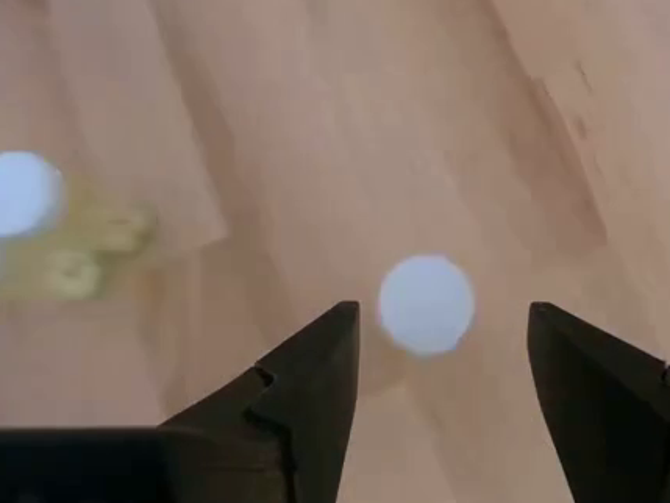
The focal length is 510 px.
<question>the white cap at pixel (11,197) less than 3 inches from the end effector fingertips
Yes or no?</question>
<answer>No</answer>
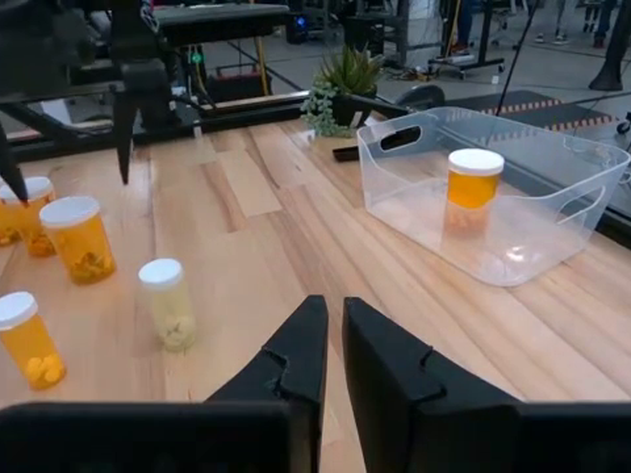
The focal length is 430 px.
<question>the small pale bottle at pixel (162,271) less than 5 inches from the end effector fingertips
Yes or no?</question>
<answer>No</answer>
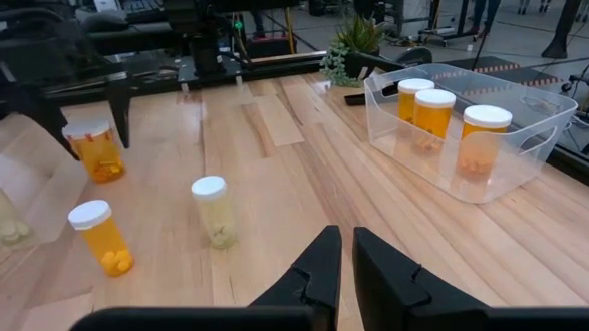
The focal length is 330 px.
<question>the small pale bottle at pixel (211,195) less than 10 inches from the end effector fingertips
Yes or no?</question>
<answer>Yes</answer>
